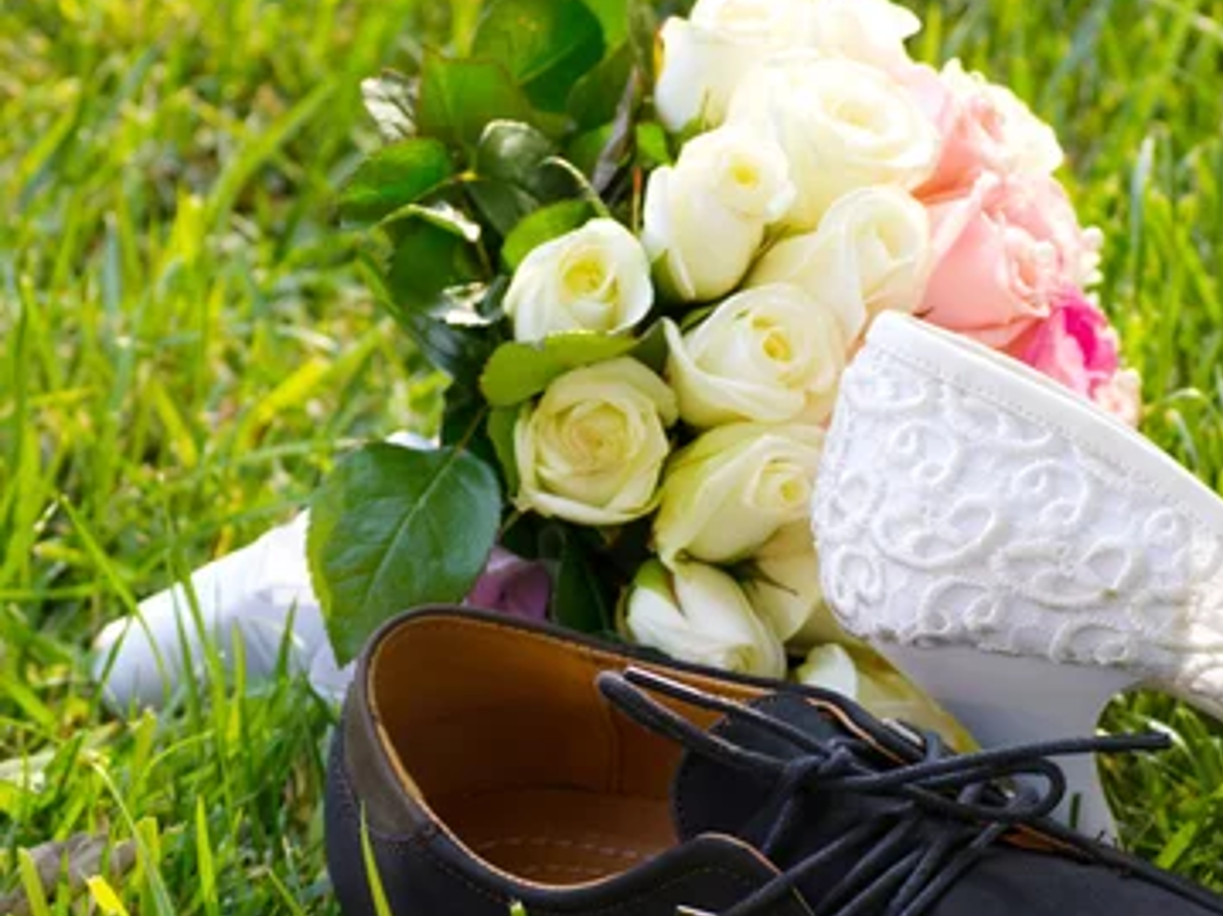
How far off is the shoe heel located at (1023, 709) from whoever took this picture in centimeters?

Approx. 87 centimetres.

What's the range from the camera to the white rose located at (809, 18) in centimeters?

Approx. 93 centimetres.

